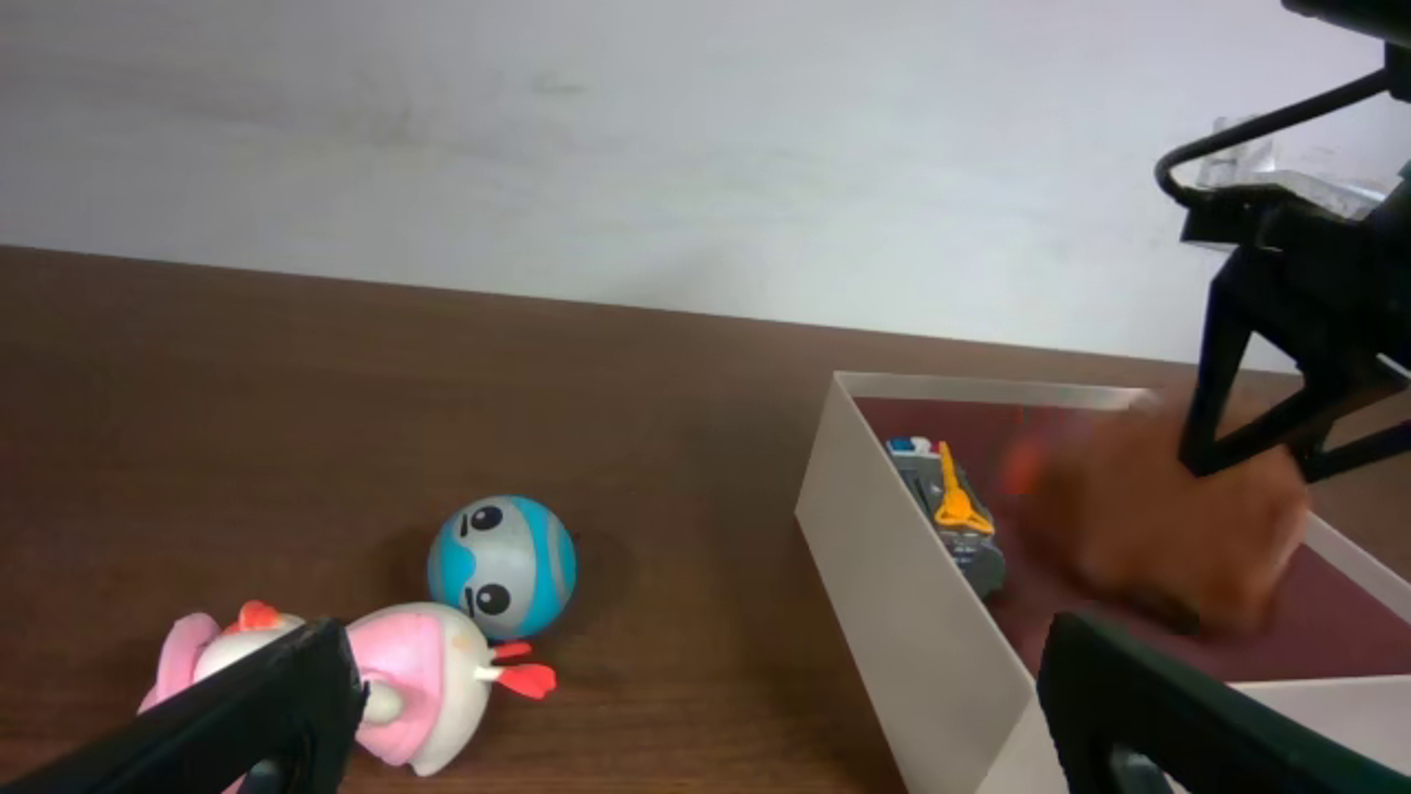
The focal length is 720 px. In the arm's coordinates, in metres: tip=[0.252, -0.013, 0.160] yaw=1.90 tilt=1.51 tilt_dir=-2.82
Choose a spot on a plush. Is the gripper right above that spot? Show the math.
Plush: at (1158, 530)
Going straight down, the gripper lands: below the image
Offset right in the image ≈ 0.213 m
Offset up in the image ≈ 0.177 m
Image right, in the arm's axes = (cos(yaw), sin(yaw)) = (cos(1.90), sin(1.90)) = (-0.323, 0.946)
Image up, in the arm's axes = (-sin(yaw), cos(yaw)) = (-0.946, -0.323)
Move = offset right · image right + offset up · image up = 0.213 · (-0.323, 0.946) + 0.177 · (-0.946, -0.323) = (-0.236, 0.144) m
New position = tip + move = (0.252, -0.013) + (-0.236, 0.144) = (0.016, 0.131) m
Length of the move = √((-0.236)² + 0.144²) = 0.276 m
Lined up (within 0.02 m)? 0.276 ≥ 0.02, so no
